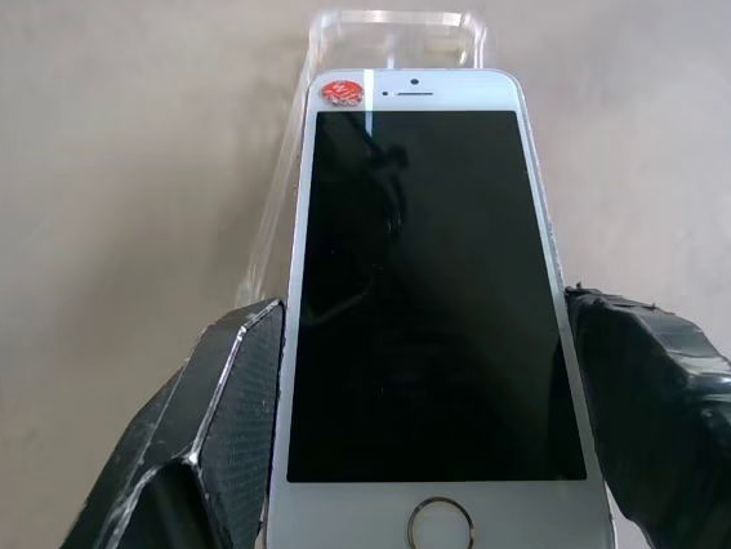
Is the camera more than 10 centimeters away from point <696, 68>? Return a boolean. True
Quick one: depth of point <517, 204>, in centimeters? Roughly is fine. About 11 centimeters
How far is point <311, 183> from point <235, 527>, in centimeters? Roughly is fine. About 8 centimeters
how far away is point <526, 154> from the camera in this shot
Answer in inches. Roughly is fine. About 5 inches
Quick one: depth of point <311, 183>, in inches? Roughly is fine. About 5 inches
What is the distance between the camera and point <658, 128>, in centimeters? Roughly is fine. About 18 centimeters
